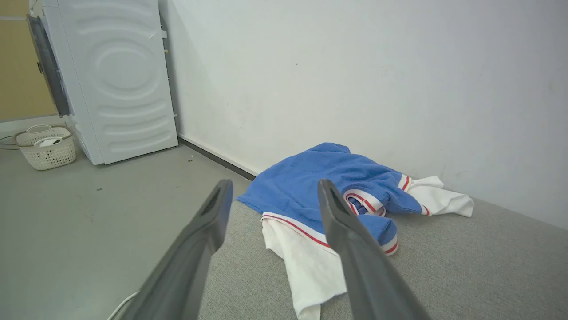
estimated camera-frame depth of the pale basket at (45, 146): 110.9 cm
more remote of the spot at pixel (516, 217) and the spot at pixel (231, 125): the spot at pixel (231, 125)
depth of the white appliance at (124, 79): 111.5 cm
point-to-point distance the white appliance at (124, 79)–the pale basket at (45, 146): 55.9 cm
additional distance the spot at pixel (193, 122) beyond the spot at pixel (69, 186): 32.9 cm
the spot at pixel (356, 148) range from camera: 72.2 cm
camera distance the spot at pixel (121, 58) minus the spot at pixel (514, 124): 62.0 cm
